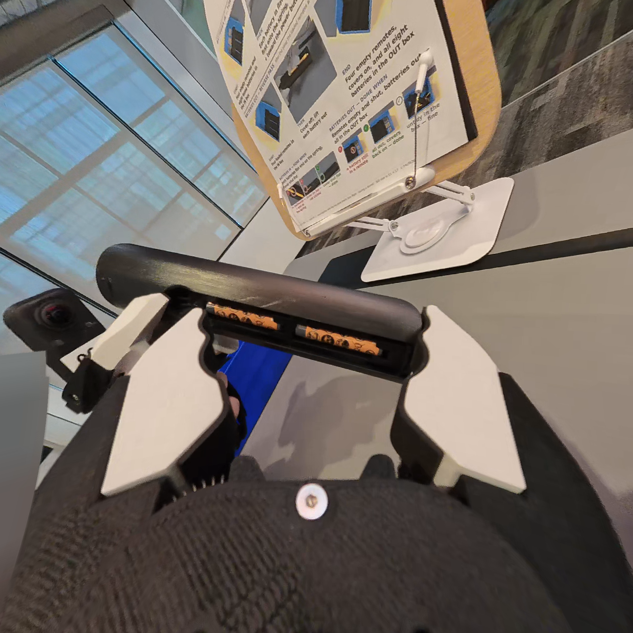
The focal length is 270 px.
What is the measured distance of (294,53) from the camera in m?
0.29

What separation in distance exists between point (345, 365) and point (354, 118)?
0.938ft

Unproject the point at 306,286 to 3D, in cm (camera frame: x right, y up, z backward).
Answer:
(-0.5, 1.4, -12.5)

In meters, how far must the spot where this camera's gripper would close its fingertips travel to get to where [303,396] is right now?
0.30

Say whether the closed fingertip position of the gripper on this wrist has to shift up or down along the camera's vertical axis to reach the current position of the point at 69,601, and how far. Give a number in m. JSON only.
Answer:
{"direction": "down", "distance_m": 0.051}

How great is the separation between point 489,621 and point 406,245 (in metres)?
0.46

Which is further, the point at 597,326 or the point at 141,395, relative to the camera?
the point at 597,326

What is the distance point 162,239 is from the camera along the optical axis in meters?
2.69

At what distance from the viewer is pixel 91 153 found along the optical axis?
240.3 cm

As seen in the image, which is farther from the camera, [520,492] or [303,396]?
[303,396]

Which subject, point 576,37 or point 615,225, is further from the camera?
point 576,37

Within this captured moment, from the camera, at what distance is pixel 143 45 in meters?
2.59

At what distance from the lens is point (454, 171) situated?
25.0 centimetres

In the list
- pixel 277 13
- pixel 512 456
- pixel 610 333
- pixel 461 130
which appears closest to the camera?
pixel 512 456

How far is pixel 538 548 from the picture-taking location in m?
0.05

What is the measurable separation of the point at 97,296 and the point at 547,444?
3.09 m

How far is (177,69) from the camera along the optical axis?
2.75m

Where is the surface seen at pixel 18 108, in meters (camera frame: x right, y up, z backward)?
(-2.405, 1.676, -2.144)

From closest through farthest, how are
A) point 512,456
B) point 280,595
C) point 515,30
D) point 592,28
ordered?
point 280,595, point 512,456, point 592,28, point 515,30

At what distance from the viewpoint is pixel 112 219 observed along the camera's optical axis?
97.37 inches

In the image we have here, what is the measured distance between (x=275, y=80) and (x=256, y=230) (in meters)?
3.04

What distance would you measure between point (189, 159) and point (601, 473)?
11.774 ft

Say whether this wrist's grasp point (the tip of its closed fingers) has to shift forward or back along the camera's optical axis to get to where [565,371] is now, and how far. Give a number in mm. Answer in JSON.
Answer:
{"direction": "forward", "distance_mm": 59}

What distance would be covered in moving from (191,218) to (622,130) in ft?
10.43

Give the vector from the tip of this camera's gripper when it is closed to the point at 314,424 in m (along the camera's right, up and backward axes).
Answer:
(-0.002, -0.154, -0.218)

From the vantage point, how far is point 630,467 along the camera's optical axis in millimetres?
155

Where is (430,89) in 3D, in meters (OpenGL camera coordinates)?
(0.097, 0.194, -0.227)
